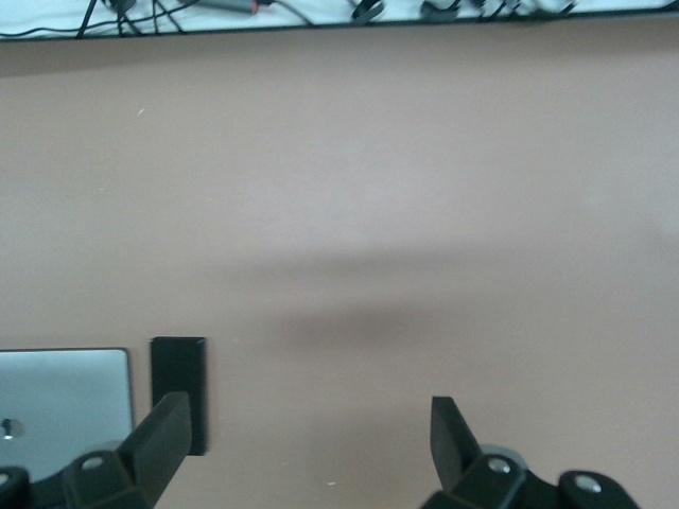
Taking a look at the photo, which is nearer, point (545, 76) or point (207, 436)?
point (545, 76)

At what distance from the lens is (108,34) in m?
0.51

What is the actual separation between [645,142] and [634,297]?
0.20 m

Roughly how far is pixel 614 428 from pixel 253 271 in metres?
0.52

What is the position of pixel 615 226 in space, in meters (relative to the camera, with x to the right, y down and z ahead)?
(0.351, -0.038, 0.522)

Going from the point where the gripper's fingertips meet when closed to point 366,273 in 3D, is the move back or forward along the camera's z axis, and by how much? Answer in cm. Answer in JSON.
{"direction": "forward", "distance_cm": 36.5}

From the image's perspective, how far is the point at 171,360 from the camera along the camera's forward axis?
531 mm

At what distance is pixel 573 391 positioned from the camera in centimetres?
53.8

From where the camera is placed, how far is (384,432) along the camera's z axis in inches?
21.43

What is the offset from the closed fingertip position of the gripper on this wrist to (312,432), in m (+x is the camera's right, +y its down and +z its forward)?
(-0.029, 0.175, 0.381)

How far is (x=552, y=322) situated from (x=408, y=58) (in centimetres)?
38.4

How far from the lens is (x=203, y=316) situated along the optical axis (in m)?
0.53

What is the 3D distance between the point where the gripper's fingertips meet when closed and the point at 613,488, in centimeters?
10.1

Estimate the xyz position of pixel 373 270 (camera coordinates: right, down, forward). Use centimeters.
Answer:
(4.1, 1.9, 52.8)

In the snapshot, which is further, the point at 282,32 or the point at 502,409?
the point at 502,409

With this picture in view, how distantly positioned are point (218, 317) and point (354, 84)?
0.34 metres

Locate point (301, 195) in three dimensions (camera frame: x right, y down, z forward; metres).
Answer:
(-0.051, -0.077, 0.522)

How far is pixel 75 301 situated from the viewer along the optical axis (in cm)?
53.3

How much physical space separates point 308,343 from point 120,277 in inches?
10.19

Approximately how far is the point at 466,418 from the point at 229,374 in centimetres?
31.8

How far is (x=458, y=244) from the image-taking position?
20.66 inches

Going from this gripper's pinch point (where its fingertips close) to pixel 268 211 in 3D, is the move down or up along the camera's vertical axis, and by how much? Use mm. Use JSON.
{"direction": "up", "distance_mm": 117}

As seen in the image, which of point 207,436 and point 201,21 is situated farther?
point 207,436

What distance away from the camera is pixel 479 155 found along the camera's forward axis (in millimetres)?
516

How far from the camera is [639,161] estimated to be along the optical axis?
1.691ft
